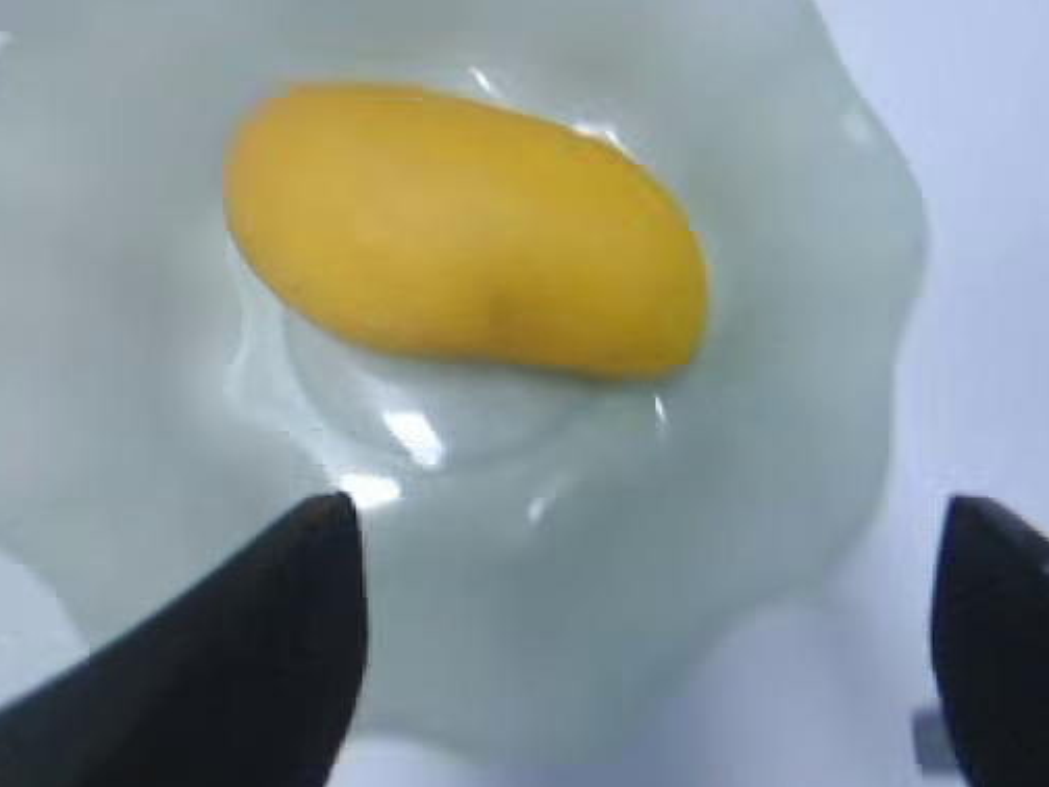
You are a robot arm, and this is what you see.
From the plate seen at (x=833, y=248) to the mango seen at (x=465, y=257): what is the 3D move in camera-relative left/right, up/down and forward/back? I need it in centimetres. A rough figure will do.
left: 8, down: 0, back: 2
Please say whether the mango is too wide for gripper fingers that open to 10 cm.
no
